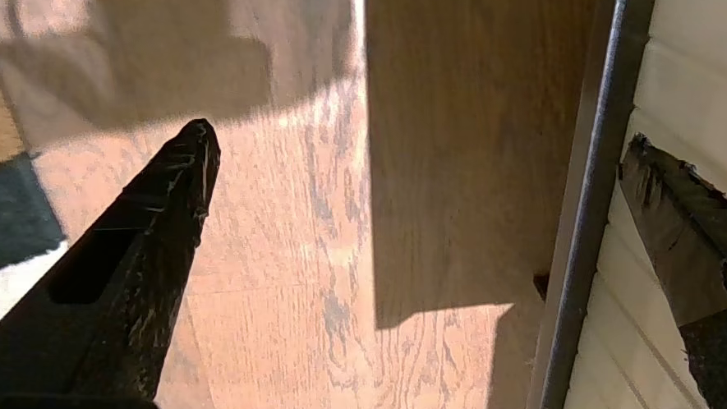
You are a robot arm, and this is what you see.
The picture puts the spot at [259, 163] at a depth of 46.3 cm.
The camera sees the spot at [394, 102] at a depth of 44.3 cm.
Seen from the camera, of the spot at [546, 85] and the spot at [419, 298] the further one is the spot at [419, 298].
